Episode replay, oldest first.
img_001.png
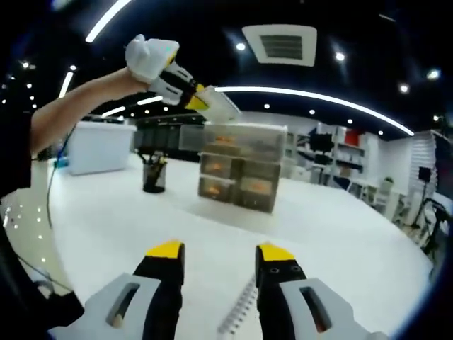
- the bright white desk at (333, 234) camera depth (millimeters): 276
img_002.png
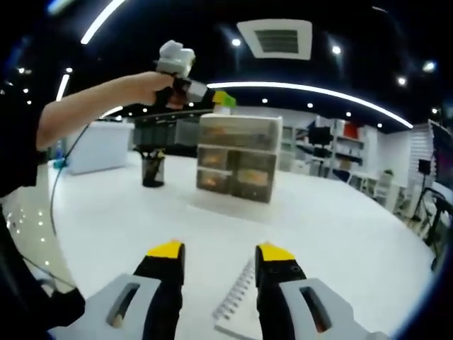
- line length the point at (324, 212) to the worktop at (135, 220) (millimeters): 472
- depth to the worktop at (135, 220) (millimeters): 249
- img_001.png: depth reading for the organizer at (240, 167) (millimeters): 392
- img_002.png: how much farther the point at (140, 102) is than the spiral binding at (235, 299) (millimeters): 126
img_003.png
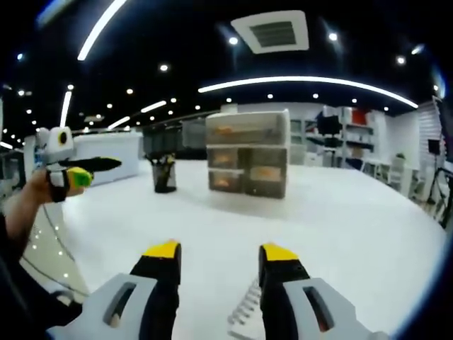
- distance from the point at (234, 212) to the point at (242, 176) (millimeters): 117
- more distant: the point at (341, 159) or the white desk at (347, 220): point at (341, 159)
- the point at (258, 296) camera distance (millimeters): 115
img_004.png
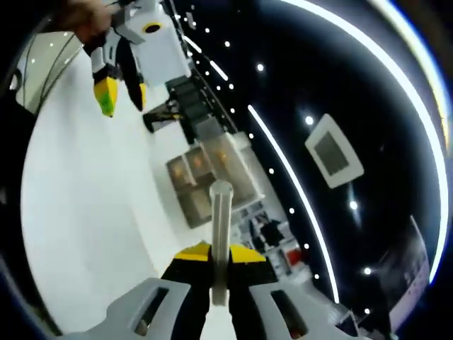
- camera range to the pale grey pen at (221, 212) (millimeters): 91
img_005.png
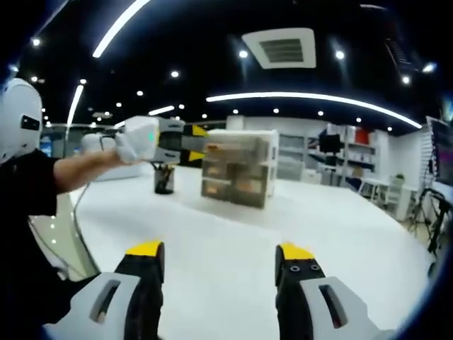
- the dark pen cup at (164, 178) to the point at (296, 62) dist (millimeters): 2494
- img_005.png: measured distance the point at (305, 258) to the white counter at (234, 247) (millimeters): 186
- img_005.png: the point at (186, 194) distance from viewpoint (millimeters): 567
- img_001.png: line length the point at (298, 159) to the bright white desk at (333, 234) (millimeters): 4937
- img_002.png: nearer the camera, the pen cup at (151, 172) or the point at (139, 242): point at (139, 242)
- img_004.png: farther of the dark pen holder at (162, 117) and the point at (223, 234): dark pen holder at (162, 117)
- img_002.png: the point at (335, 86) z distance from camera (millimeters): 2358
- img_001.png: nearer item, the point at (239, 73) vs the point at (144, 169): point at (144, 169)
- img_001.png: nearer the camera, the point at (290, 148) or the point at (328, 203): point at (328, 203)
